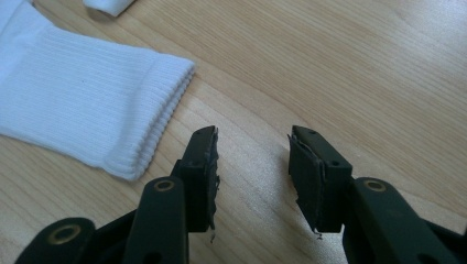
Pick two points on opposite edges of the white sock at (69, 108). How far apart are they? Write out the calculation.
Actual size ~ 7.0 cm
Edge pixels: (55, 150), (95, 39)
Apparent size = sqrt((95 - 55)**2 + (150 - 39)**2) = 118 px
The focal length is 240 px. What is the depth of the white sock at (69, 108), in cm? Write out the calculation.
Depth = focal length * actual size / apparent size = 240 * 7.0 / 118 = 14.2 cm
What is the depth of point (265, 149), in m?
0.120
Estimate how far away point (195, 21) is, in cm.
15.5
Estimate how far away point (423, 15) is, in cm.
14.8
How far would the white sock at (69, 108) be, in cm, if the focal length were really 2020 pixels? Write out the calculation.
Depth = focal length * actual size / apparent size = 2020 * 7.0 / 118 = 119.8 cm
